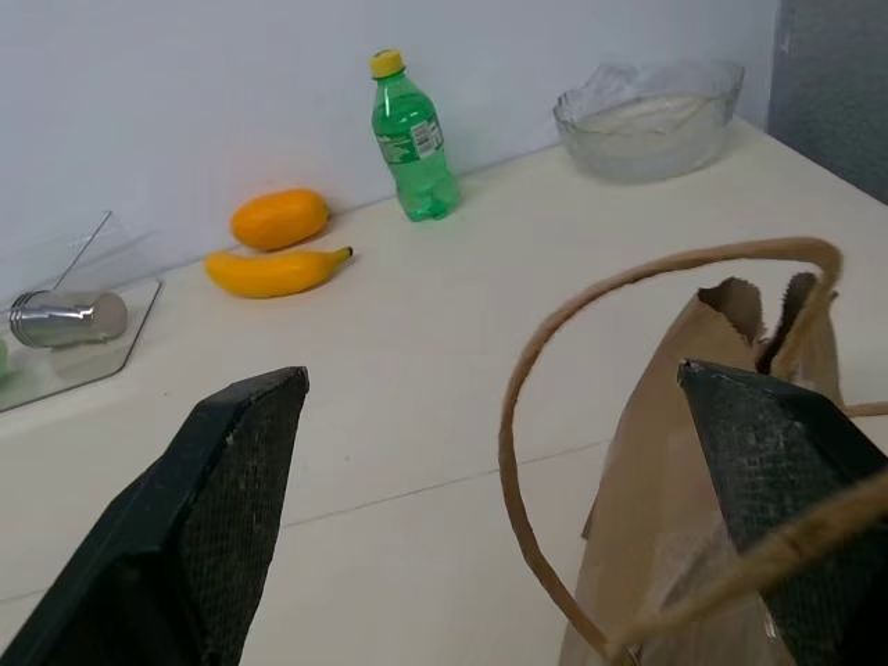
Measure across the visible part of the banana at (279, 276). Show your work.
Real size ≈ 3.9 cm
Edges: (278, 254), (280, 294)
Apparent size = √((280 − 278)² + (294 − 254)²) = 40 px
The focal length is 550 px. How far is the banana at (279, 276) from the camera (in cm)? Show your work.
Depth = focal length × real size / apparent size = 550 × 3.9 / 40 = 53.6 cm
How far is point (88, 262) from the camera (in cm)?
62.8
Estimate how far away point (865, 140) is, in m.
0.495
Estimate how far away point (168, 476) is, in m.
0.064
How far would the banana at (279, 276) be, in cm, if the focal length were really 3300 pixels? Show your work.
Depth = focal length × real size / apparent size = 3300 × 3.9 / 40 = 321.8 cm
